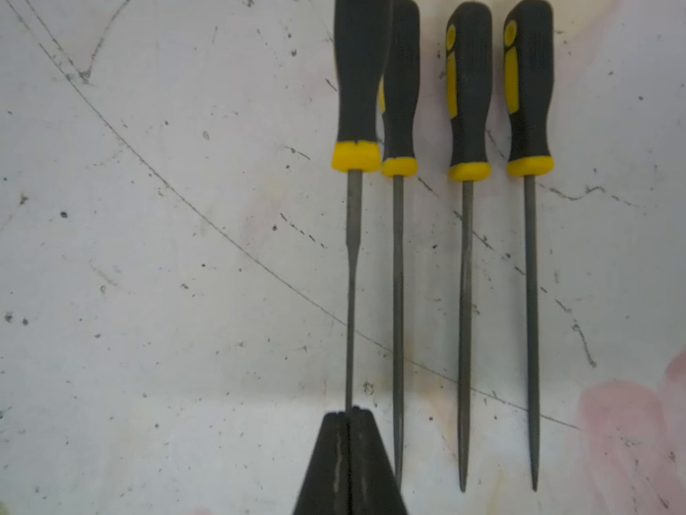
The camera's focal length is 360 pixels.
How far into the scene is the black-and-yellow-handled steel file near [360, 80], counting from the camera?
8.0 cm.
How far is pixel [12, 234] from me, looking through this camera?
14.1 cm.
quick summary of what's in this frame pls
A dark gripper points at a row of slim metal tools with grip handles, laid out on a pale, scratched and stained surface.
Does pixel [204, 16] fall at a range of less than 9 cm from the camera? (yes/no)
No.
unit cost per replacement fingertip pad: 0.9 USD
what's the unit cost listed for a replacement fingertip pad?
0.9 USD
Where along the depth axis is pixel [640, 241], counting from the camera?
14.8 cm.
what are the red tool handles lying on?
Handles are black and yellow; they're on a scuffed whitish surface.
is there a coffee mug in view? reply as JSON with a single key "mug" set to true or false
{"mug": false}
